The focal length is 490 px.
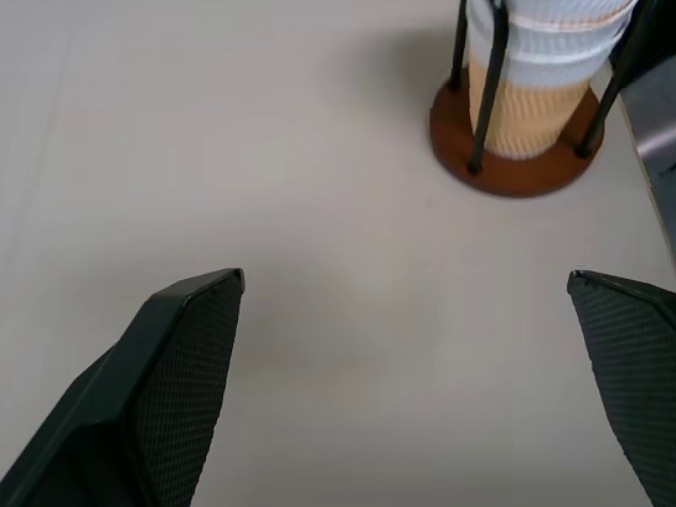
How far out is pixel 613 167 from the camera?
27.7 centimetres

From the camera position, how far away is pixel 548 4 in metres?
0.188

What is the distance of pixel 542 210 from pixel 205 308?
0.240m

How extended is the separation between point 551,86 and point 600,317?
17.3 cm

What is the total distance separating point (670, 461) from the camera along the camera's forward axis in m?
0.069

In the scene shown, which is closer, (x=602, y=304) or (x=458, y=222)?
(x=602, y=304)

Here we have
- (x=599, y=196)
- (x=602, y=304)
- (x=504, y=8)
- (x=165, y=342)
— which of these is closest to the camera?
(x=165, y=342)

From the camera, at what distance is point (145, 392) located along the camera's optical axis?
6.3cm

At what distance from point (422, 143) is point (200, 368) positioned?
0.819 feet

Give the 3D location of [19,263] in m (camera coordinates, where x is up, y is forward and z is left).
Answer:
(-0.006, 0.316, 0.203)

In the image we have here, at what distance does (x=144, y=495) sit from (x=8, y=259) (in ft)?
1.039

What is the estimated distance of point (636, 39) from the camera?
211 millimetres

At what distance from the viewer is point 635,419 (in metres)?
0.078

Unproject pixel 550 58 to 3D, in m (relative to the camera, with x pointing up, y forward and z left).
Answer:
(0.087, 0.212, -0.094)

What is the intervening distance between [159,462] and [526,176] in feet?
0.856

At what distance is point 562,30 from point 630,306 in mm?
160

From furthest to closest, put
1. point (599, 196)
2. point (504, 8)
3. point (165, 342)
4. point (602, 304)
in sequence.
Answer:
point (599, 196) → point (504, 8) → point (602, 304) → point (165, 342)

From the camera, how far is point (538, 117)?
25.1cm

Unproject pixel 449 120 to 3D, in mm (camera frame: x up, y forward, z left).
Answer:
(81, 297, -68)

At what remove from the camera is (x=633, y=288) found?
8.2cm

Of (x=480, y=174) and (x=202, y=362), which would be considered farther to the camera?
(x=480, y=174)

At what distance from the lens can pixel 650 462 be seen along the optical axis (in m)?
0.074
